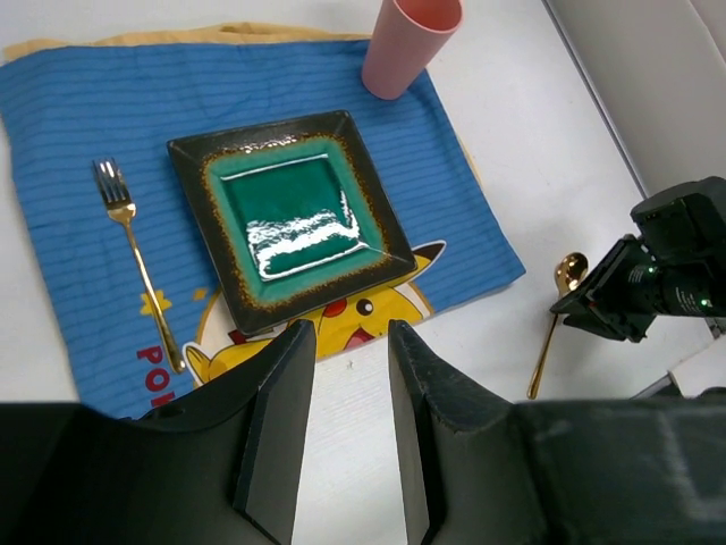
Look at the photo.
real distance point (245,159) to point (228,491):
17.4 in
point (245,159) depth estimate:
18.2 in
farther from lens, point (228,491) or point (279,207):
Point (279,207)
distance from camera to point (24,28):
17.1 in
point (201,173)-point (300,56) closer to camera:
Point (201,173)
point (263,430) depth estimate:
3.2 in
